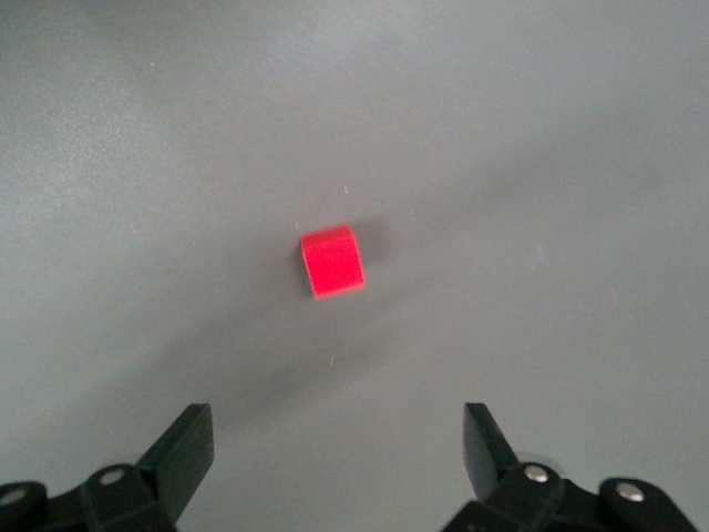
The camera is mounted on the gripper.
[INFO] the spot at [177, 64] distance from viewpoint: 0.26 m
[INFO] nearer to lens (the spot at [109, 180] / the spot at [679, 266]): The spot at [109, 180]
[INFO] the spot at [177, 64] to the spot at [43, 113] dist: 0.09 m
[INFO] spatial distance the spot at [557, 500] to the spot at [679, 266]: 0.35 m
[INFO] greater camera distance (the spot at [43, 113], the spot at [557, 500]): The spot at [43, 113]
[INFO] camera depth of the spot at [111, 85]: 0.26 m
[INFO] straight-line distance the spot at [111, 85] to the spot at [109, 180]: 0.06 m
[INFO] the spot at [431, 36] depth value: 0.28 m
